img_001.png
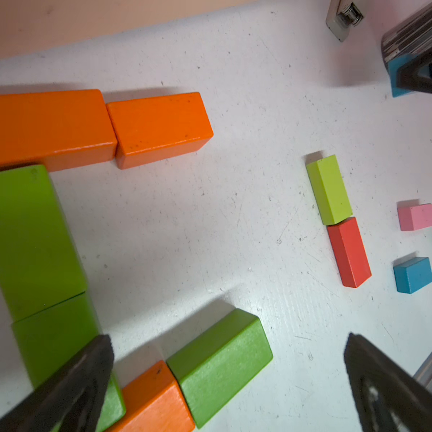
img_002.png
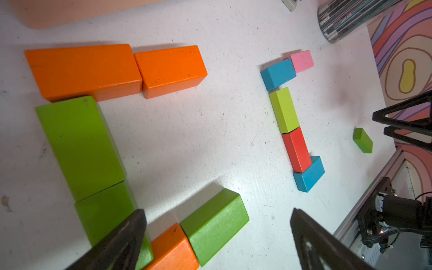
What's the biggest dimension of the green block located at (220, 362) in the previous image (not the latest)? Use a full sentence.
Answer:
Judging from the image, the green block located at (220, 362) in the previous image (not the latest) is about 5.9 cm long.
